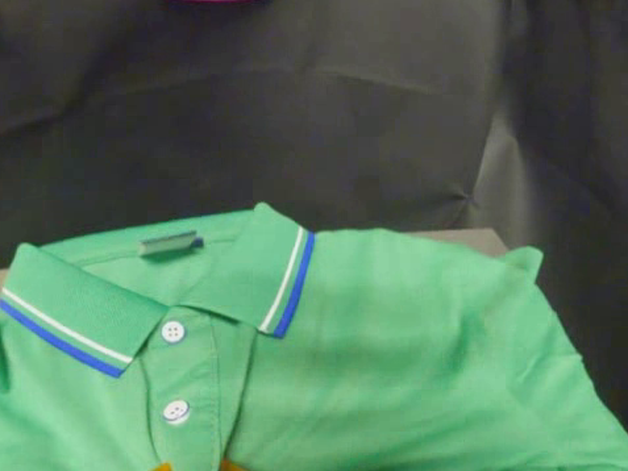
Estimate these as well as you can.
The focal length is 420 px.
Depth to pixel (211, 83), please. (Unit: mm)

roughly 503 millimeters

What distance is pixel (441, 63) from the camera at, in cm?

roughly 50.9 centimeters

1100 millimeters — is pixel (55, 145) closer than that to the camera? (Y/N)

Y

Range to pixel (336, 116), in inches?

roughly 22.2 inches

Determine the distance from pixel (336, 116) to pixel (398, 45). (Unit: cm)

roughly 14.9 centimeters

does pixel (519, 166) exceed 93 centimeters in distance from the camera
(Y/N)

N

